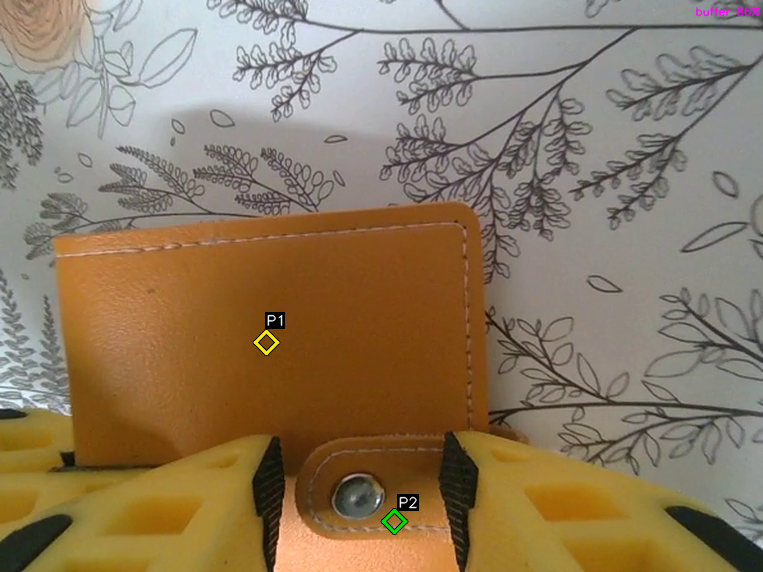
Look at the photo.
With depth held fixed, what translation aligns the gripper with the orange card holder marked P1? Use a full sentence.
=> The in-plane displacement between the gripper axis and the orange card holder marked P1 amounts to 0.02m to the left and 0.02m up.
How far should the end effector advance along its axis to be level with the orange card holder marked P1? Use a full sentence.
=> Measured along the approach axis, the fingertips are short of the orange card holder marked P1 by 0.01m.
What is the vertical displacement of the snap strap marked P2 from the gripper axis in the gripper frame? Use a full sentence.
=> According to the wrist camera, the snap strap marked P2 sits relative to the claw's center line at 0.01m down.
